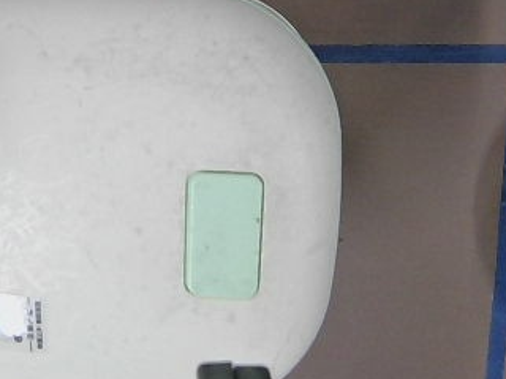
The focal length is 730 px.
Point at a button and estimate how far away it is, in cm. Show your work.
Pixel: (223, 234)
Endpoints: (222, 299), (225, 171)
Apparent span = √((225 - 222)² + (299 - 171)²) = 128 px
True span ≈ 4.5 cm
Distance from the camera = focal length × true span / apparent span = 730 × 4.5 / 128 = 25.7 cm
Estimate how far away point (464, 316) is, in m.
0.431
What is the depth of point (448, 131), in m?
0.409
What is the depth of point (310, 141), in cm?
24.3
